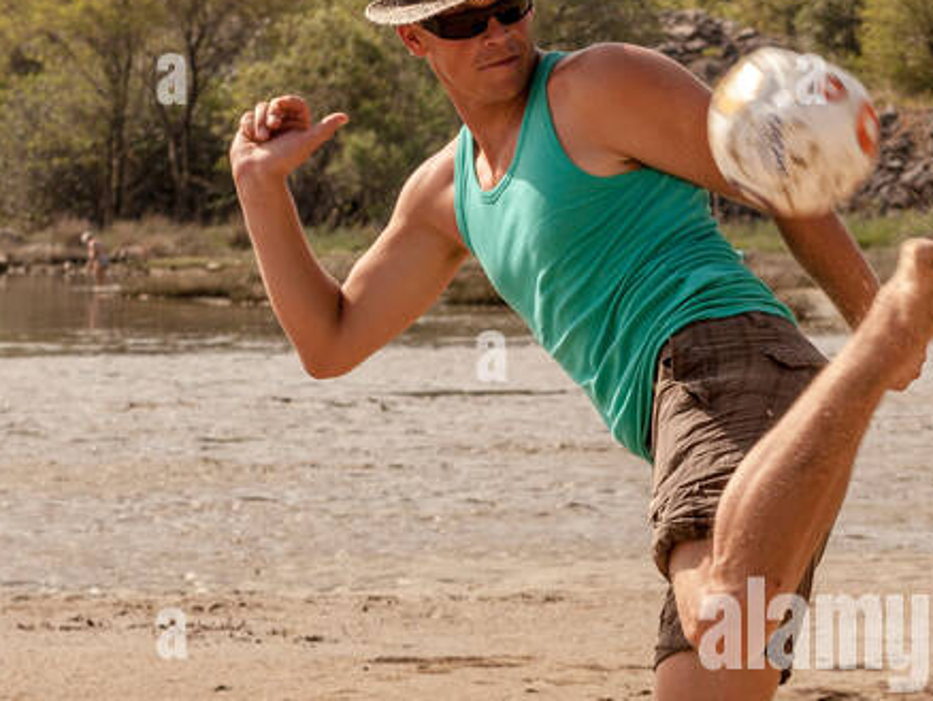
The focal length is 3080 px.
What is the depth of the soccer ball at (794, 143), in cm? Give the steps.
Endpoints: (708, 132), (880, 132)
True size ≈ 25.7 cm
Size in the image = 880 - 708 = 172 px
Depth = focal length × true size / size in the image = 3080 × 25.7 / 172 = 460.2 cm
